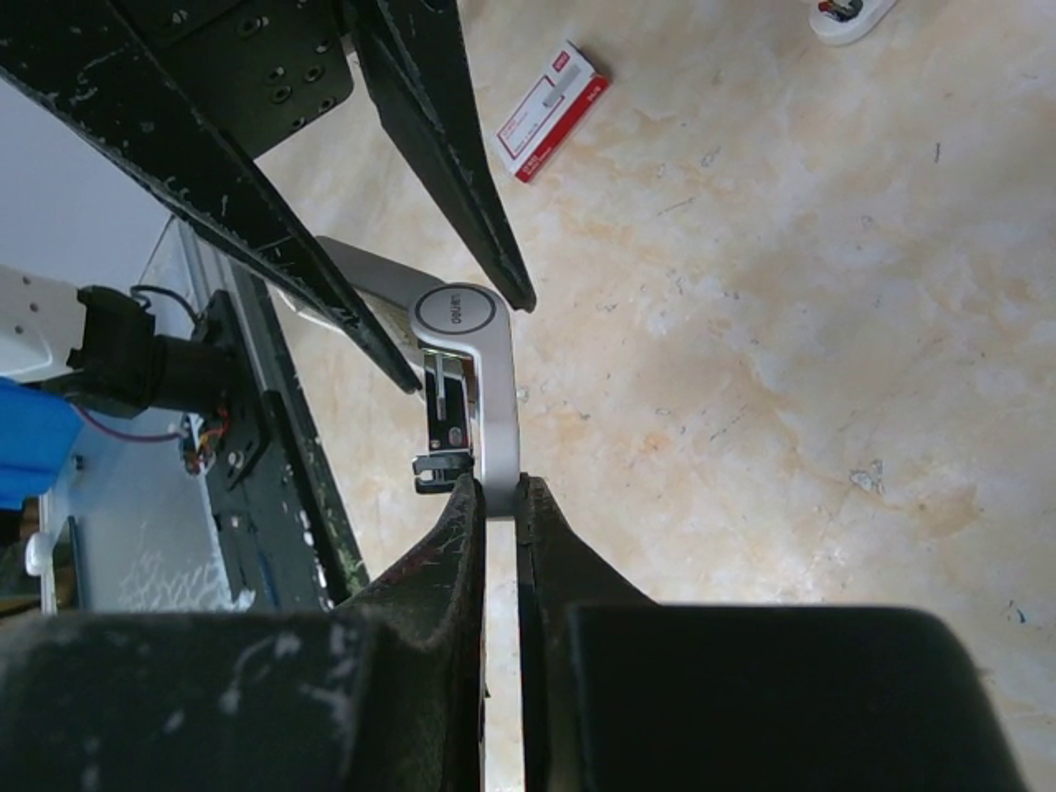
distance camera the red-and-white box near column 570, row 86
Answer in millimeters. 337 mm
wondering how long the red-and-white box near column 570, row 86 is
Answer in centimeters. 6.7 cm
